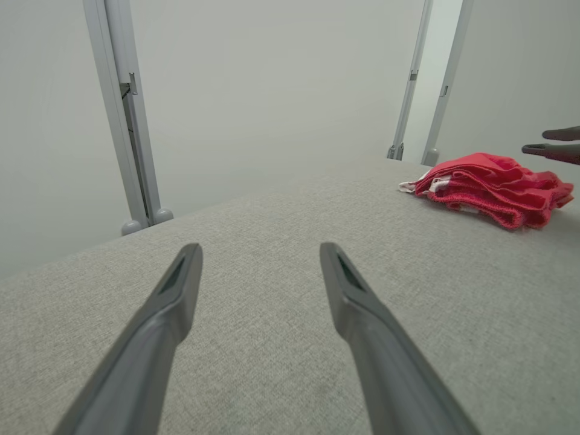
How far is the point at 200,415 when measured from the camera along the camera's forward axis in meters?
0.132

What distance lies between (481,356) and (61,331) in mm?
256

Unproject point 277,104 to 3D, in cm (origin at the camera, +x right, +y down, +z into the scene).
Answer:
(-3.2, -27.8, 74.5)

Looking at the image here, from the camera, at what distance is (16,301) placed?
0.200 m

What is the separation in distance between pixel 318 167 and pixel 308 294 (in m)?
0.780

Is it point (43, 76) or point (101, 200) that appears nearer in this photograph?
point (43, 76)

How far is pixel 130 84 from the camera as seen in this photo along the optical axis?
495 mm

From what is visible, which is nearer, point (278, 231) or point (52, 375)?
point (52, 375)

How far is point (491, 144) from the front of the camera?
0.974 metres

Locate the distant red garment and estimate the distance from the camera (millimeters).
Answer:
(491, 186), 328 millimeters

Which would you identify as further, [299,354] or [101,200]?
[101,200]

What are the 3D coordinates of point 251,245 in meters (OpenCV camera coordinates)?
(-0.035, 0.026, 0.271)

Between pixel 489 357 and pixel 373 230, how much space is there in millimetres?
150

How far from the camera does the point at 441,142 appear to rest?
110.3 cm

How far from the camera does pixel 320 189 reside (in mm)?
419

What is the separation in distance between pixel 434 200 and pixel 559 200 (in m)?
0.138

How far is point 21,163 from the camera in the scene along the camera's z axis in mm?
409

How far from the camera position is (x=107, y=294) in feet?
0.672
